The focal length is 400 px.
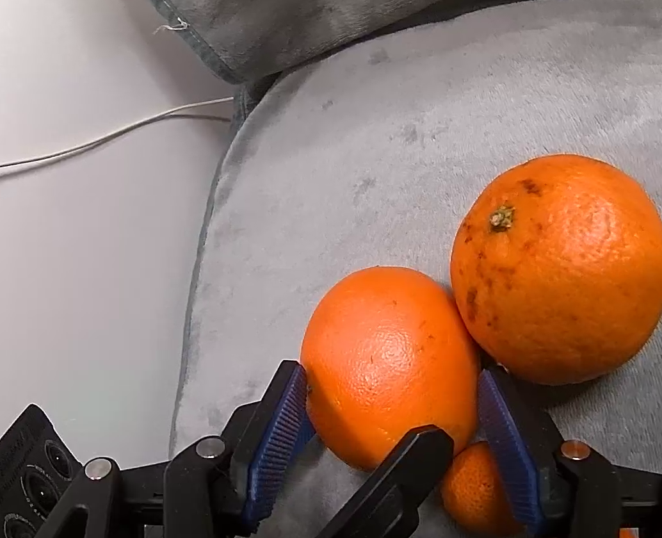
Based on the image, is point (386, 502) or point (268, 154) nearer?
point (386, 502)

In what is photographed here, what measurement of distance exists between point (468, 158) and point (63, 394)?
29.3cm

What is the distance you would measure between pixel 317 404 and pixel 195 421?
171 mm

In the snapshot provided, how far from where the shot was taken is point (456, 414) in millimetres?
111

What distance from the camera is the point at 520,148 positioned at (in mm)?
146

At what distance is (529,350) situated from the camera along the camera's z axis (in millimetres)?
93

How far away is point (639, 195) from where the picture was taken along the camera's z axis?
0.267 feet

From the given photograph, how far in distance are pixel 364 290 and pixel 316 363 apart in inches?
1.14

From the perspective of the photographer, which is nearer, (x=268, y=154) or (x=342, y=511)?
(x=342, y=511)

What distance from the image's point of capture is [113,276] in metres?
0.26

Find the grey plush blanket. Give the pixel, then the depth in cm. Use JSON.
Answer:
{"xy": [609, 92], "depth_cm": 12.2}

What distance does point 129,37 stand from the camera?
0.782 feet

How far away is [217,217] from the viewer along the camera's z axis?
11.45 inches

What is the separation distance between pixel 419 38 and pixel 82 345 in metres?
0.30

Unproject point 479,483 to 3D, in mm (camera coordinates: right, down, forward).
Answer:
(44, 67, 103)

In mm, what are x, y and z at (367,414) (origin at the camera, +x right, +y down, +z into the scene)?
(10, 43, 112)

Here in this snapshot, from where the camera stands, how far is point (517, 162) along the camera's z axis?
0.15 meters

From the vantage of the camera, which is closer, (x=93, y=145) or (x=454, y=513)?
(x=454, y=513)
